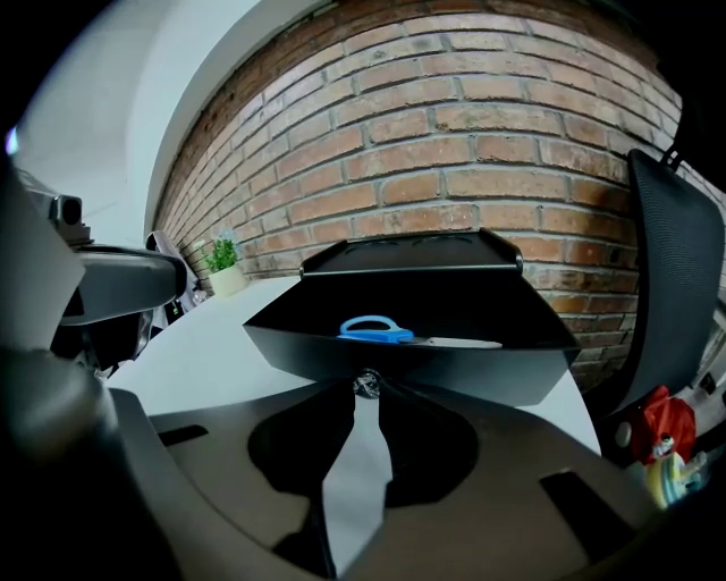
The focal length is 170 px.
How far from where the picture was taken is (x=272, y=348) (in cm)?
14.7

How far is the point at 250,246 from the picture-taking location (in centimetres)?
53.0

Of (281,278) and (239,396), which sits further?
(281,278)

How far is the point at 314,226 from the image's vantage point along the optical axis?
40.0 centimetres

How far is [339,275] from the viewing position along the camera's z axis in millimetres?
191

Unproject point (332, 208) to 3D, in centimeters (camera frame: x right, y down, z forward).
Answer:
(-7.5, -18.8, 36.0)

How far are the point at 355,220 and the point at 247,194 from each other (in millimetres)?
381

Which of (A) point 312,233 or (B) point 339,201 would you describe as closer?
(B) point 339,201

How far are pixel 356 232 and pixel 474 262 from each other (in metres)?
0.278

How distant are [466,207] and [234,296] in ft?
2.035

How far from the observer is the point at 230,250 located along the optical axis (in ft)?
1.398

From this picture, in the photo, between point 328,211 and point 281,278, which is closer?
point 328,211

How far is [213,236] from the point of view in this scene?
0.601 m

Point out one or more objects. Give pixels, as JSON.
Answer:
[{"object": "small knob", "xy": [365, 382]}]

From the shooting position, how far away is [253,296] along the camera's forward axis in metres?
0.400

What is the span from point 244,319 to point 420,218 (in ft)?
1.314

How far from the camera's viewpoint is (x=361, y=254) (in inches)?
9.32

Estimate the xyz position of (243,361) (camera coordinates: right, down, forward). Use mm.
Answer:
(-164, 94, 190)
